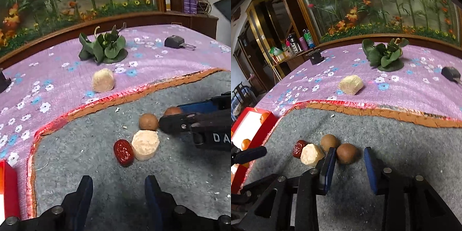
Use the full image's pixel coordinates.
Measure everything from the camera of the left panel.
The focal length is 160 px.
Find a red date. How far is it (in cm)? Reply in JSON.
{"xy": [124, 153], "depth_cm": 15.7}
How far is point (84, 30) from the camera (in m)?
1.004
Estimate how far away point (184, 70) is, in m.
0.268
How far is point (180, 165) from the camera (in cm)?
15.4
